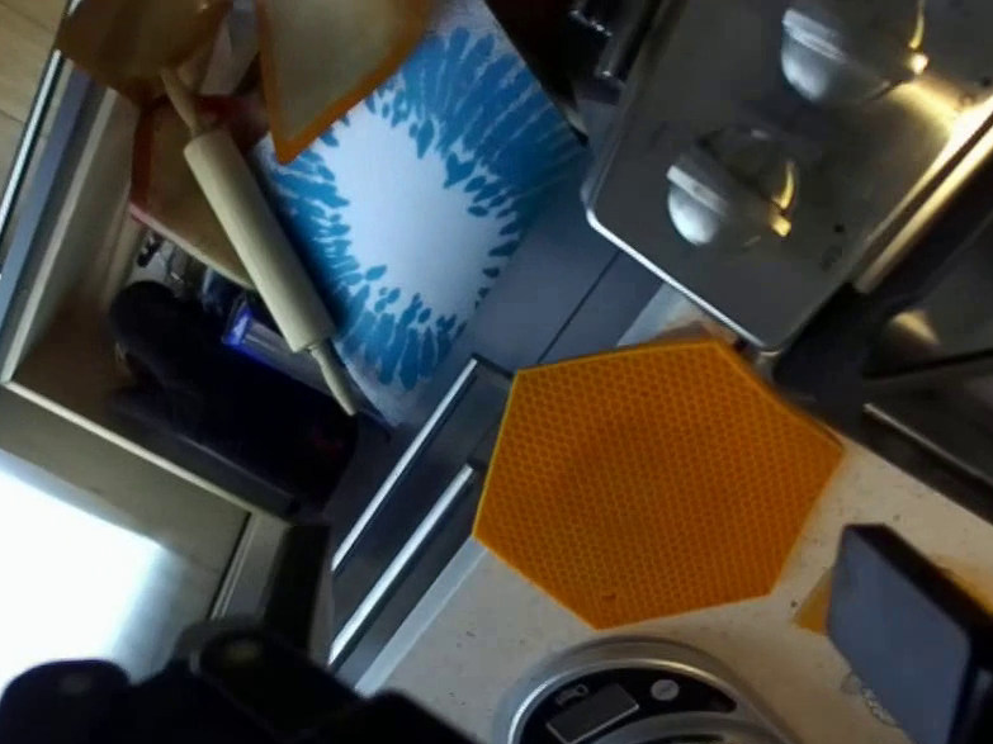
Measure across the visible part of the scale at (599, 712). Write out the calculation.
Real span ≈ 14.5 cm
Edge pixels: (502, 706), (758, 701)
Span in the image = √((758 - 502)² + (706 - 701)²) = 256 px
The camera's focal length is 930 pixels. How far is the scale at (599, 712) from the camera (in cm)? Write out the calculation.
Depth = focal length · real span / span in the image = 930 · 14.5 / 256 = 52.7 cm
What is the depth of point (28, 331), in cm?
109.3
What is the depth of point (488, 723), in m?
0.574
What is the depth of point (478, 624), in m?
0.536
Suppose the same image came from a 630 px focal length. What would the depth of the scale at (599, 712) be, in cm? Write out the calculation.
Depth = focal length · real span / span in the image = 630 · 14.5 / 256 = 35.7 cm
